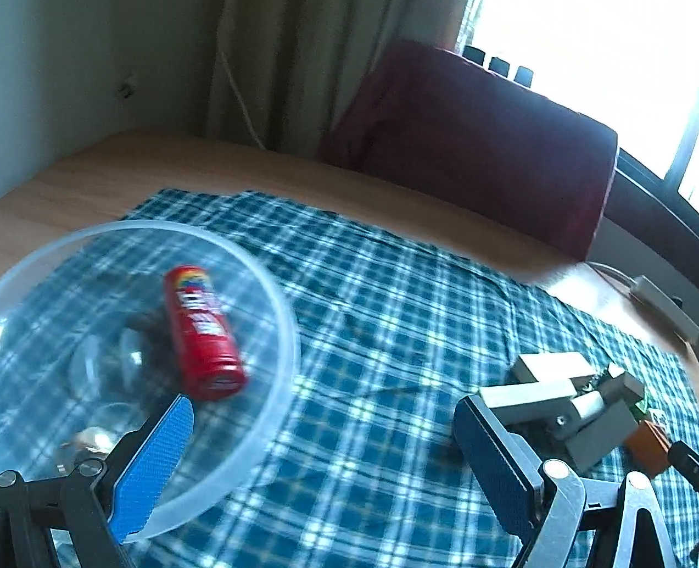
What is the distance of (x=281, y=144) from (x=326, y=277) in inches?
20.80

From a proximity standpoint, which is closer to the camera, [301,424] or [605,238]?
[301,424]

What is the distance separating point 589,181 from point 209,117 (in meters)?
0.748

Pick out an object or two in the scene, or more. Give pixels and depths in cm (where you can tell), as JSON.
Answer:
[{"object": "clear plastic bowl", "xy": [267, 401]}, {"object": "red tube", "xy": [203, 333], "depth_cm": 16.6}]

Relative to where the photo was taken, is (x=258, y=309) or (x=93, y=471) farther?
(x=258, y=309)

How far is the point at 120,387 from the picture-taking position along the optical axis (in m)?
0.153

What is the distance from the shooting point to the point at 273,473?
0.475 ft

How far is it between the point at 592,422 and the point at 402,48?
59.2cm

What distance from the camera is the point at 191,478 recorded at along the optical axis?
130mm

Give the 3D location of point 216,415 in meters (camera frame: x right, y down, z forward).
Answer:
(-0.071, 0.070, 0.162)

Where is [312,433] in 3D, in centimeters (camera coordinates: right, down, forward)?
(-1.9, 8.0, 16.8)

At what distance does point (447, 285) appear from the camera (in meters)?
0.308

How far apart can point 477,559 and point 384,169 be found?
0.562 m

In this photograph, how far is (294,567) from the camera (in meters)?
0.110

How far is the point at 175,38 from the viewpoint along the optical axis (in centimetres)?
47.3

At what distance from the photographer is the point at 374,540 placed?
0.128 m

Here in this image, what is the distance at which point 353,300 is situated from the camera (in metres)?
0.260

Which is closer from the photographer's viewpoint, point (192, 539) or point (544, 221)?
point (192, 539)
